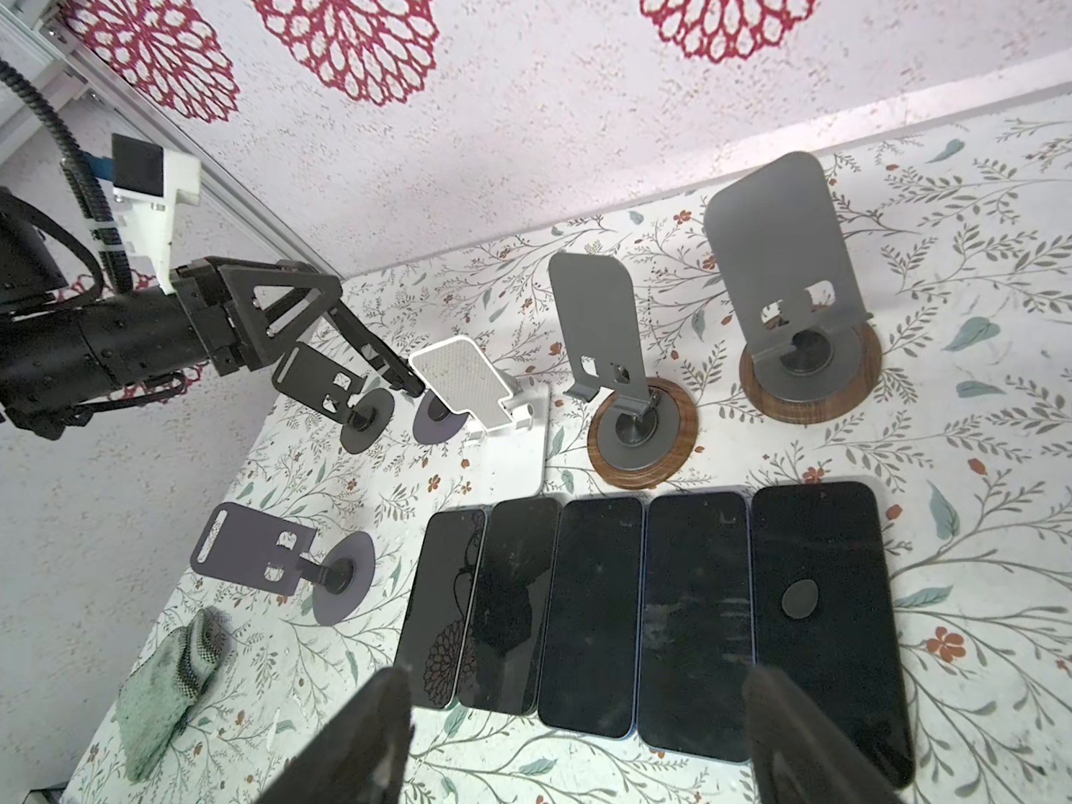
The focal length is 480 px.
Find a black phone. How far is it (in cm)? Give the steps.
Pixel: (697, 604)
Endpoints: (642, 622), (750, 627)
Size in pixels = √((750 − 642)² + (627 − 622)²) = 108 px
Real size ≈ 6.7 cm
Depth = focal length × real size ÷ size in pixels = 480 × 6.7 ÷ 108 = 29.8 cm
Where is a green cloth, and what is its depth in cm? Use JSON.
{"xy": [163, 686], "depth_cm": 49.9}
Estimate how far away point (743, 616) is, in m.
0.29
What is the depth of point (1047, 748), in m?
0.22
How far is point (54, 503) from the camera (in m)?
0.58
